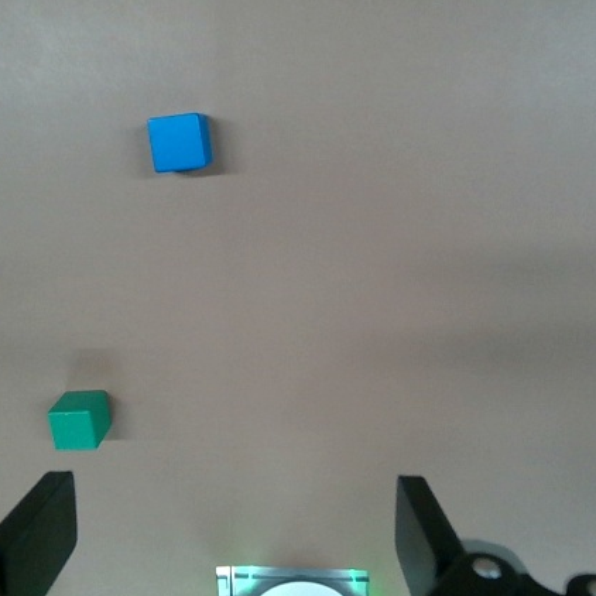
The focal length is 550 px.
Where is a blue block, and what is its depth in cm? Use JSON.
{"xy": [181, 139], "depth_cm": 50.2}
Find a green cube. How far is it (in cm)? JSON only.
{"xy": [81, 414], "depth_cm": 58.4}
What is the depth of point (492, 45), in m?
0.512
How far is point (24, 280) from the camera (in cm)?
59.6
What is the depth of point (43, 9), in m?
0.518
